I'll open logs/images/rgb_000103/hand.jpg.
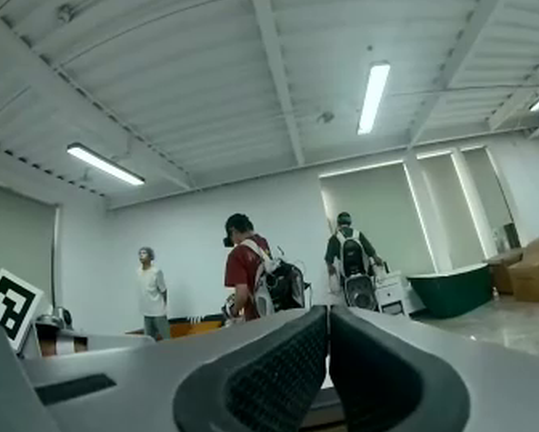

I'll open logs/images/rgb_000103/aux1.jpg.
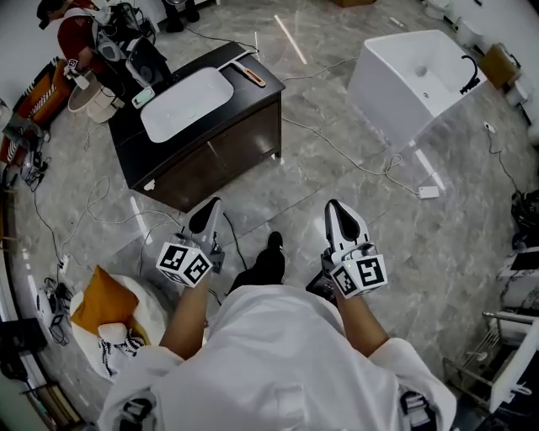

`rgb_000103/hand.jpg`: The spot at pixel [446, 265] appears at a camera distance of 316 centimetres.
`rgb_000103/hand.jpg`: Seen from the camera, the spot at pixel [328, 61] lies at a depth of 196 centimetres.
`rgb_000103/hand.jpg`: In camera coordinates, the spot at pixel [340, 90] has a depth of 238 centimetres.
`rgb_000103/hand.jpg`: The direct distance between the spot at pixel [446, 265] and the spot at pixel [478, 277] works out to 68 centimetres.
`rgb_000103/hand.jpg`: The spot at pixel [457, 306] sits 249 centimetres from the camera.
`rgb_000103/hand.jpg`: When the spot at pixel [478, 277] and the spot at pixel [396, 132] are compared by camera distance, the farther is the spot at pixel [396, 132].
